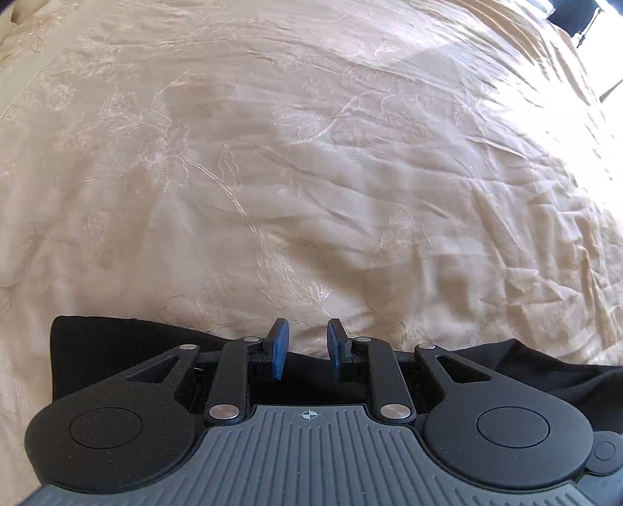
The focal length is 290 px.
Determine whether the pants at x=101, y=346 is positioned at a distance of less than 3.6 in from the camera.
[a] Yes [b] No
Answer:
[b] No
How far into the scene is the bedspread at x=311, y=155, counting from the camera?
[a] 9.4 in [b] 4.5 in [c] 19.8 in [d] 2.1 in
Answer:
[a] 9.4 in
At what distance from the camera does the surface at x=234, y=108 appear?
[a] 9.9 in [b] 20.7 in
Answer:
[a] 9.9 in
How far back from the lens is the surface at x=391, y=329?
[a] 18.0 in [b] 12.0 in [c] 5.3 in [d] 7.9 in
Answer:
[d] 7.9 in
